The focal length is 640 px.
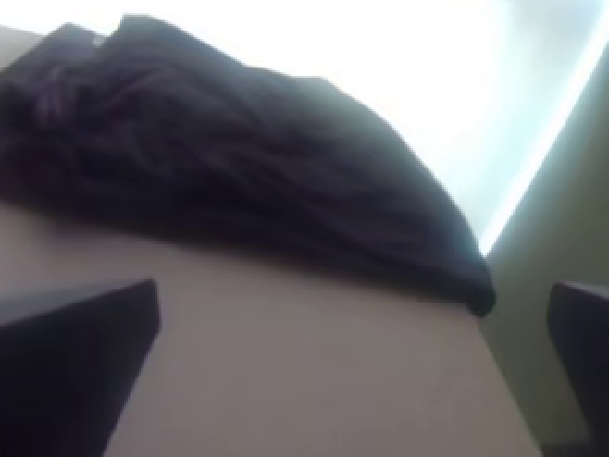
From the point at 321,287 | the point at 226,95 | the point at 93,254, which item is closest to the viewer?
the point at 93,254

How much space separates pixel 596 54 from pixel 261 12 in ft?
1.397

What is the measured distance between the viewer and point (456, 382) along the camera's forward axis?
13.16 inches

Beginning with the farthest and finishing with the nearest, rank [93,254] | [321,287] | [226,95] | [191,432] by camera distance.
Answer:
[226,95]
[321,287]
[93,254]
[191,432]

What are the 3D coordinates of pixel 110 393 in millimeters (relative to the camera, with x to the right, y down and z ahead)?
(-30, 26, 94)

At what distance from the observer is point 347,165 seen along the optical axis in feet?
1.442

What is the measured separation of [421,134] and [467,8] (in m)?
0.166

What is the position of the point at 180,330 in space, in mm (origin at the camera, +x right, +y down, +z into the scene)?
(-60, 50, 301)

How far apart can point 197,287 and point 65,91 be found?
0.149 meters

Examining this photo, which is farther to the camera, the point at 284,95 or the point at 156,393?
the point at 284,95

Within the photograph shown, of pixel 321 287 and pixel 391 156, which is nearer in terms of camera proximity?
pixel 321 287

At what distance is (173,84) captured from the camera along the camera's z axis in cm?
42.3

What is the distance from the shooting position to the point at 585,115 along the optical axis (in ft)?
2.551

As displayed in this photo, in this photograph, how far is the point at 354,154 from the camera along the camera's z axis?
1.492 feet

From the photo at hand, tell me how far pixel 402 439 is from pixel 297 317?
8.7 cm

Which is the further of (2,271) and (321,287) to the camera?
(321,287)

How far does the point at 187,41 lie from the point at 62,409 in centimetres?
45.1

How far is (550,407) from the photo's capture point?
1.212 m

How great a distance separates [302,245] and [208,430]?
0.141m

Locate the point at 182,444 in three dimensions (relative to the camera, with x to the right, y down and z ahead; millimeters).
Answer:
(-51, 90, 250)

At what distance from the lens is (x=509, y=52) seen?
704 millimetres

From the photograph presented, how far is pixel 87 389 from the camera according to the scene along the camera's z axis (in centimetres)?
8.7

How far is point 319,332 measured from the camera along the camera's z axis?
0.332m
